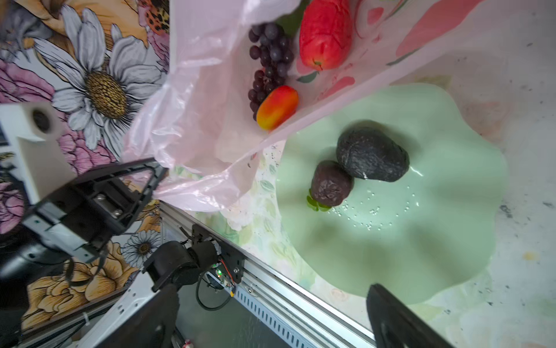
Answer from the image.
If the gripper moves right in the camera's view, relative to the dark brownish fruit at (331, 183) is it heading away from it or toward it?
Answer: toward it
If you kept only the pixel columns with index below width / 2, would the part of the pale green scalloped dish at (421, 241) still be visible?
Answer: no
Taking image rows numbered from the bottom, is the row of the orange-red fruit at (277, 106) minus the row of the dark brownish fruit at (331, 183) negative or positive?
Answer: positive
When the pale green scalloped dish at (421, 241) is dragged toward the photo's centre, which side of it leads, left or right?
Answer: left
